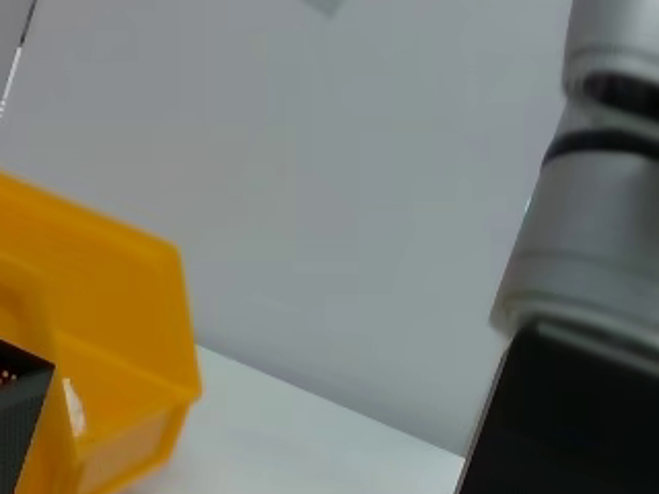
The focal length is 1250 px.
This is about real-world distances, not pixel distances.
Point <256, 60> and point <165, 357> sit about 37.1 centimetres from each other.
Taking depth into account, point <143, 457> and point <340, 348> are 37.2 centimetres apart.
From where the picture was taken, point <58, 15> is about 92.8 centimetres away.
